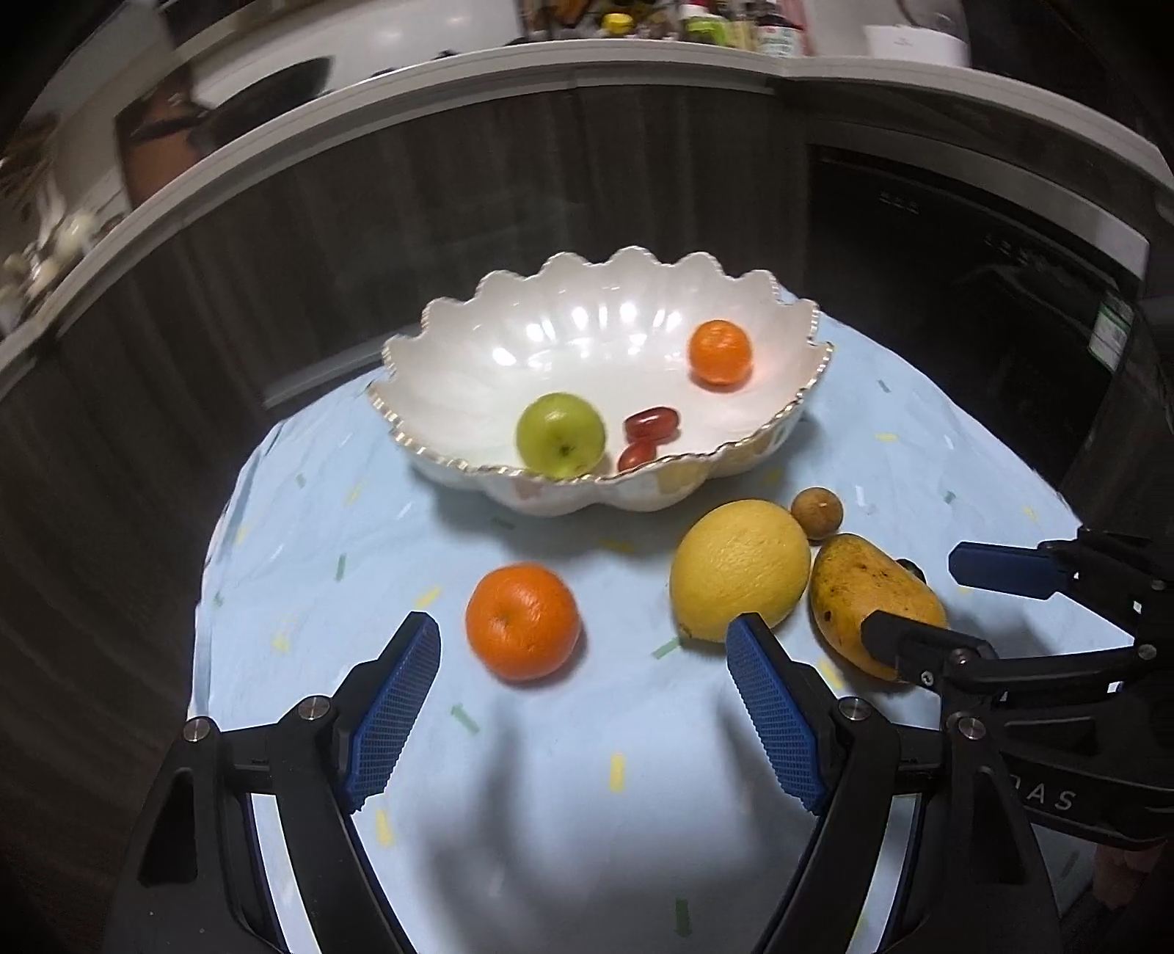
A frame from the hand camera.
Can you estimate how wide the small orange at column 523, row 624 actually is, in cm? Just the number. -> 4.4
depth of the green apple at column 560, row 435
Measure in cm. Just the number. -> 22.0
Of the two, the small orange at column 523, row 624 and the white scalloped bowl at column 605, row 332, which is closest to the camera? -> small orange
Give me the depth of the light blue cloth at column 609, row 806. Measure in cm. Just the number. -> 13.6
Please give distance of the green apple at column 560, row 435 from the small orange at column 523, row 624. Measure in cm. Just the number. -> 9.8
